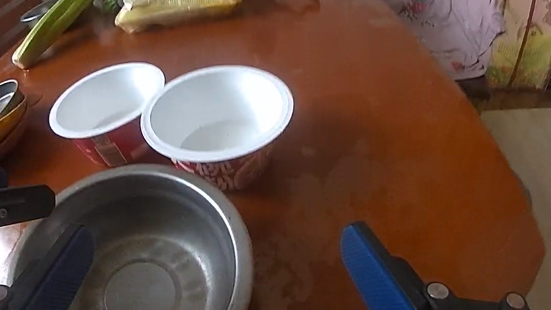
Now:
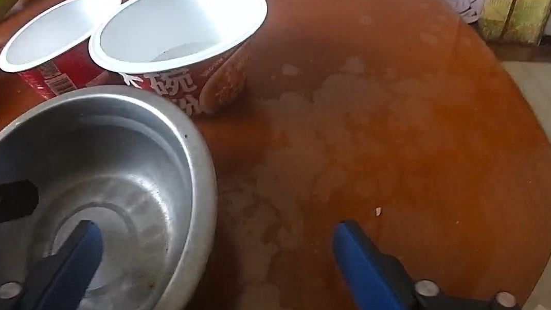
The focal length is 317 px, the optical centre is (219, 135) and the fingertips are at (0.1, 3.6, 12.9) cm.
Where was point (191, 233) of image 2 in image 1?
[236, 286]
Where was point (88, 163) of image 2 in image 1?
[136, 226]
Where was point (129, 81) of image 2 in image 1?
[177, 162]
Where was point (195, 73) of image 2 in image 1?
[234, 160]
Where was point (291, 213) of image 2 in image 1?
[304, 274]
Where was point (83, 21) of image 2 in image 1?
[128, 93]
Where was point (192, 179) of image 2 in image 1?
[233, 243]
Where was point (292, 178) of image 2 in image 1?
[307, 246]
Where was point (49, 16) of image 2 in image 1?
[93, 81]
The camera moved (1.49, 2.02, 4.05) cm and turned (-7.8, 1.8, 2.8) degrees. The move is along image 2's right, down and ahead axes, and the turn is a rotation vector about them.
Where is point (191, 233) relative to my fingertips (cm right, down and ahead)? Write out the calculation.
In image 1: (236, 286)
Lens distortion: significant, but it mostly cancels in the depth
With the camera's turn undone = (236, 286) rotated by (7.8, -1.8, -2.8) degrees = (231, 235)
Parallax in x = 231 - 191 = 40 px
Pixels from centre = 231 - 219 = 12 px
Depth = (focal length × move right - pixels from centre × move ahead) / parallax = (317 × 1.49 - 12 × 4.05) / 40 = (472.33 - 48.6) / 40 = 423.73 / 40 = 10.6 cm
Right of the camera = (x - centre x) × depth / focal length = (191 - 219) × 10.6 / 317 = -0.9 cm
Down from the camera = (y - centre y) × depth / focal length = (233 - 135) × 10.6 / 317 = 3.3 cm
Offset = (right, down, depth) - fingertips = (-0.9, 3.3, 10.6) - (0.1, 3.6, 12.9) = (-1.0, -0.3, -2.3) cm
Between the fingers? yes
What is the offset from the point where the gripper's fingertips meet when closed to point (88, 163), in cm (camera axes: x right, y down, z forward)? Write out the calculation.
In image 1: (136, 226)
Lens distortion: too large to triangulate
Depth by eye ≈ 16.5 cm
Right of the camera ≈ -7.3 cm
Down from the camera ≈ 1.5 cm
Offset = (right, down, depth) - fingertips = (-7.3, 1.5, 16.5) - (0.1, 3.6, 12.9) = (-7.4, -2.1, 3.6) cm
Between the fingers? no
